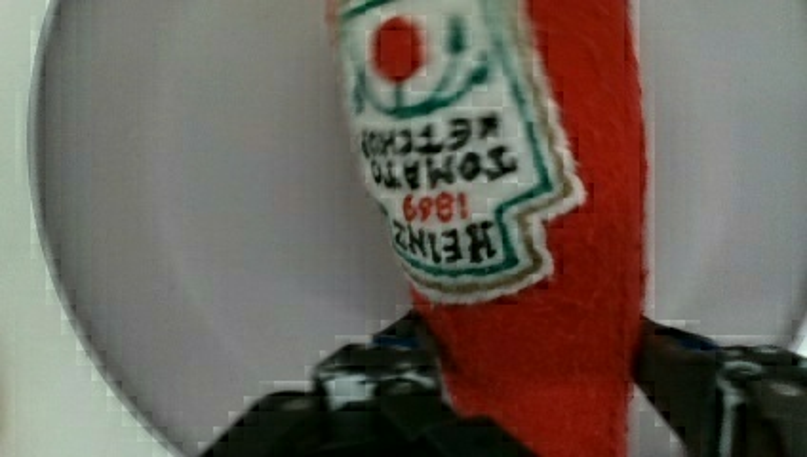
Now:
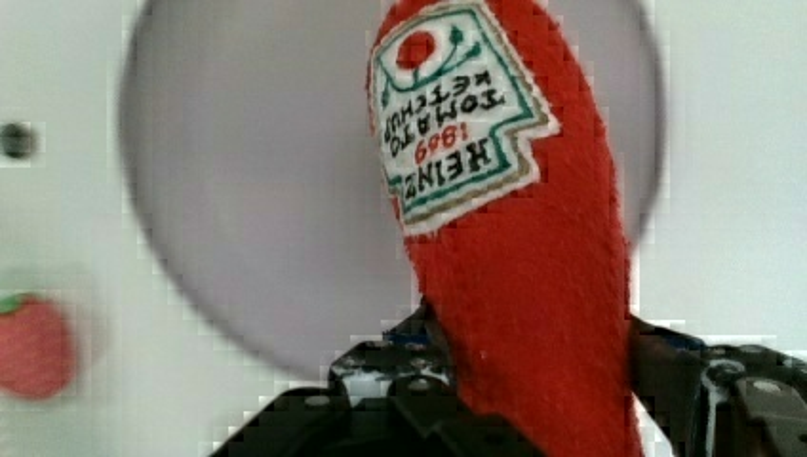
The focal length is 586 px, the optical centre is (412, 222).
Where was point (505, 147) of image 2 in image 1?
moved
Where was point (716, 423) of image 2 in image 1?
on the gripper
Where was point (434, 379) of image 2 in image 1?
on the gripper
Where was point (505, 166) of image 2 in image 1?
moved
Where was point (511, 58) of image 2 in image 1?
moved
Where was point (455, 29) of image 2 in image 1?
moved
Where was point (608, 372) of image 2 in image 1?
moved
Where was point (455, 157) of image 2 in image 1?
moved
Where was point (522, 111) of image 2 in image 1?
moved
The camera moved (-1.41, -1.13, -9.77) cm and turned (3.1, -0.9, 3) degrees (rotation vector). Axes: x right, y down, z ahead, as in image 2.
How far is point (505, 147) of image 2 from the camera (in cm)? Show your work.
Match in image 1: it moved, so can't triangulate
Estimated depth ≈ 15.2 cm
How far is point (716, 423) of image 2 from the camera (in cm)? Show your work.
Match in image 1: it moves with the camera, so can't triangulate
Estimated depth ≈ 11.6 cm
